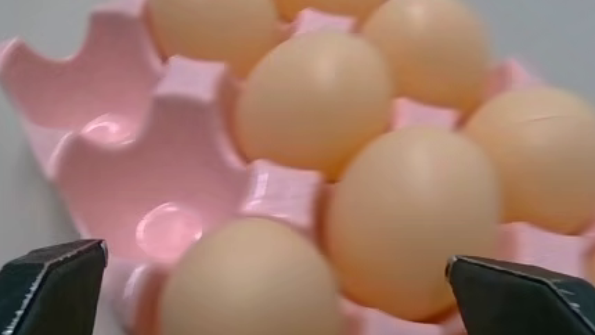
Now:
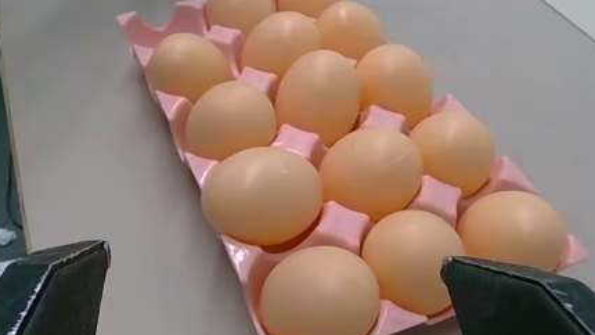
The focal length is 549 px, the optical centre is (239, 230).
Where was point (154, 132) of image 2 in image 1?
hidden
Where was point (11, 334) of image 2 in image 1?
on the gripper
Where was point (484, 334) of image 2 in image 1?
on the gripper
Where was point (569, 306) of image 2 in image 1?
on the gripper
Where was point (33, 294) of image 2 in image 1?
on the gripper
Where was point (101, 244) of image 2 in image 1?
on the gripper
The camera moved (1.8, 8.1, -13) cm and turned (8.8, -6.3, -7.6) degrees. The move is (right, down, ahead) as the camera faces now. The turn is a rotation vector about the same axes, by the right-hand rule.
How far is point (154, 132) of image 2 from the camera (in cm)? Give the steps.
Match in image 1: hidden, so can't triangulate
Depth by eye ≈ 30.2 cm
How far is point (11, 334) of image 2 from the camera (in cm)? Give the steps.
Match in image 1: it moves with the camera, so can't triangulate
Depth by eye ≈ 6.2 cm
